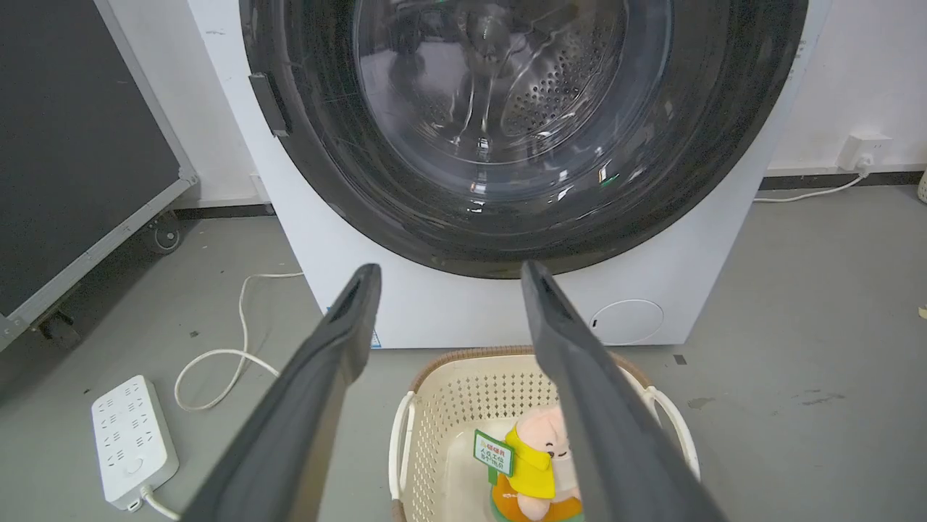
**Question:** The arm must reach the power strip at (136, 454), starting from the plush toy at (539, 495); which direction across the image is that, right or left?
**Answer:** left

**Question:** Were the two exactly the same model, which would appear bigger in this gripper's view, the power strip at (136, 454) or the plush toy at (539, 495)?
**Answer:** the plush toy

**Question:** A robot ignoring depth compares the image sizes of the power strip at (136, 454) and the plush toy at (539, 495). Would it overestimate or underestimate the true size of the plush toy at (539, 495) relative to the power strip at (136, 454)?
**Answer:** overestimate

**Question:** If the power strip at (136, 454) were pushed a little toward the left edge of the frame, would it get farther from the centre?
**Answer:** yes

